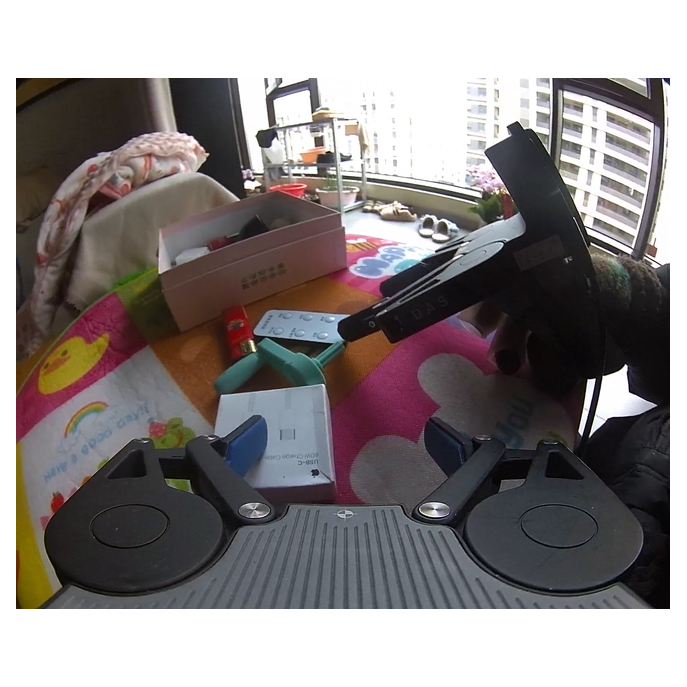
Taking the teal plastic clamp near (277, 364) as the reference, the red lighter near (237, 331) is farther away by 4.1 centimetres.
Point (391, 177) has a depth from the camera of 205.9 centimetres.
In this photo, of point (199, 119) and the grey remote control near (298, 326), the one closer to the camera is the grey remote control near (298, 326).
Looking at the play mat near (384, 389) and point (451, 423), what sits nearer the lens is point (451, 423).
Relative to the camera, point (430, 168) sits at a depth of 198.6 centimetres.
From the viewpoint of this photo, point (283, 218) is 43.3 centimetres away.
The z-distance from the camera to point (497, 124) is 150.5 centimetres.
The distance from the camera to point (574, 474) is 6.5 centimetres.
